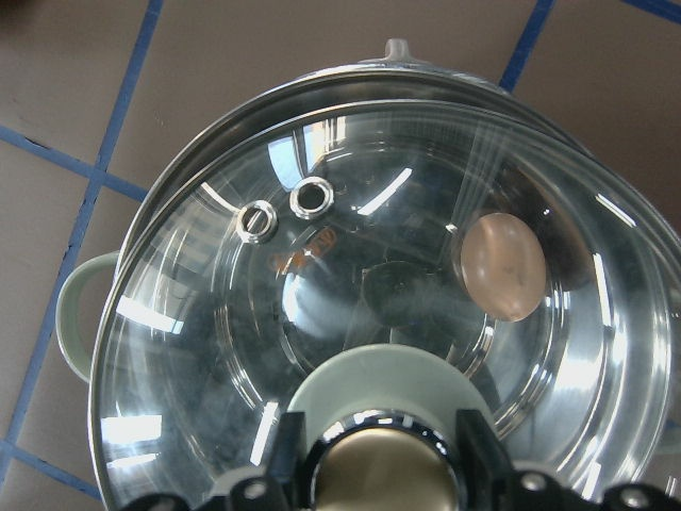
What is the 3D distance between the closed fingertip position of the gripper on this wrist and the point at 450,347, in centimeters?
13.6

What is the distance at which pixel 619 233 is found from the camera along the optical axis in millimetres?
188

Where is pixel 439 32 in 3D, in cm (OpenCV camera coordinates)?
(6.0, -14.2, 31.7)

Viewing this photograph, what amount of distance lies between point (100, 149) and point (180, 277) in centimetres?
20.0

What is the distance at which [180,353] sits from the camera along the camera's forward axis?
221 millimetres

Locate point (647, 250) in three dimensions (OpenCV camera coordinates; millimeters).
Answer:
(113, -1, 184)

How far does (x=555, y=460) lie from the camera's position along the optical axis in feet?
0.740

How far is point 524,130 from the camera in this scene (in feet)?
0.597

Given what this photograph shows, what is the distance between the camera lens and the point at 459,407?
0.148 meters

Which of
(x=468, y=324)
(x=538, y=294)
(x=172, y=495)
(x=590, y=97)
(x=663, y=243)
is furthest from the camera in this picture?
(x=590, y=97)

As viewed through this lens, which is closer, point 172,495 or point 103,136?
point 172,495

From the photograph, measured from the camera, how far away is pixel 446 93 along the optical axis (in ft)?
0.636

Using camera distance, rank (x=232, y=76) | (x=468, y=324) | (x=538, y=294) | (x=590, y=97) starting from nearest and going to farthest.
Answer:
(x=538, y=294) < (x=468, y=324) < (x=590, y=97) < (x=232, y=76)

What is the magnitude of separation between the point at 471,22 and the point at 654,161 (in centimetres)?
14.6

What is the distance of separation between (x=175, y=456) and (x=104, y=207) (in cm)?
21.6

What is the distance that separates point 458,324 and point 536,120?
0.130 metres

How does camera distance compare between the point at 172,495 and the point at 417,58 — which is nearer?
the point at 172,495

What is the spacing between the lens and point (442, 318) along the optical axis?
0.926 ft

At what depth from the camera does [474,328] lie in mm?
277

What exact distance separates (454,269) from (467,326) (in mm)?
35

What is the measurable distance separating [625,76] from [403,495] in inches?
11.68

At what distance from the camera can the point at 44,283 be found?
1.231 ft

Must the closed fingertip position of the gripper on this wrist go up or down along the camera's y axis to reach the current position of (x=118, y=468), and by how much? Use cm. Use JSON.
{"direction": "down", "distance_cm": 2.8}

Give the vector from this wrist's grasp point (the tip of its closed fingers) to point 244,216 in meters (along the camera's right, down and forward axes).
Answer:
(-0.055, -0.075, 0.051)

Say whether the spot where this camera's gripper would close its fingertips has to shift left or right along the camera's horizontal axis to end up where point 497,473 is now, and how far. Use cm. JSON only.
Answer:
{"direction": "right", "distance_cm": 2.5}

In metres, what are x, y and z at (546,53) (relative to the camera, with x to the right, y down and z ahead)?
(0.126, -0.126, 0.311)

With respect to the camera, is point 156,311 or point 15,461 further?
point 15,461
